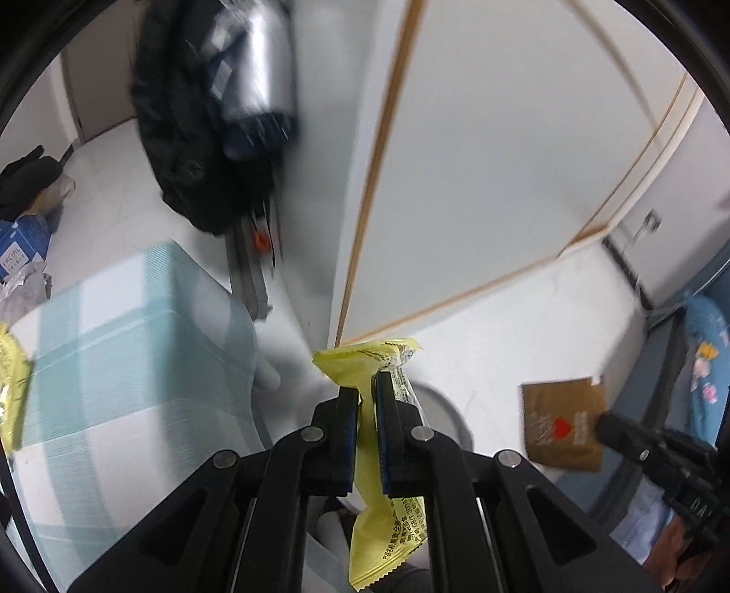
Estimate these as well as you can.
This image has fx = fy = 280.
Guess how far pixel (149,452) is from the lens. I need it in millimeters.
Roughly 112 mm from the viewpoint.
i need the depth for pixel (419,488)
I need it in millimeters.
Close to 61 mm.
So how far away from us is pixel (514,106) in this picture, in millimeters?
The depth is 158 mm.
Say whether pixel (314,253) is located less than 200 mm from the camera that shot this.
no
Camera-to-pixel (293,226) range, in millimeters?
The camera is 365 mm from pixel (293,226).
